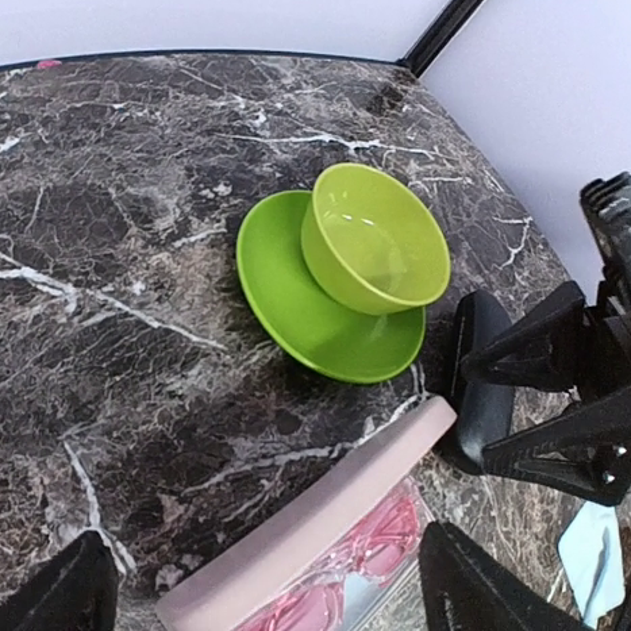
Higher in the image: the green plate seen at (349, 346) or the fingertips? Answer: The green plate seen at (349, 346).
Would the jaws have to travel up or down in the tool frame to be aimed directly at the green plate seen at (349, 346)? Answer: down
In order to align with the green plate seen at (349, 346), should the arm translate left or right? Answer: right
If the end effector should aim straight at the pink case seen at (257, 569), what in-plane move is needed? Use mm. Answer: 3 left, 51 down
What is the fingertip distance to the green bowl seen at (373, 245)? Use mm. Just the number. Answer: 283
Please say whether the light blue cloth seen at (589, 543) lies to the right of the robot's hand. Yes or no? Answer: Yes.
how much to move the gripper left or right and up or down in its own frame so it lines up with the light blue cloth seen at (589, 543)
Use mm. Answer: 310 right, 247 down
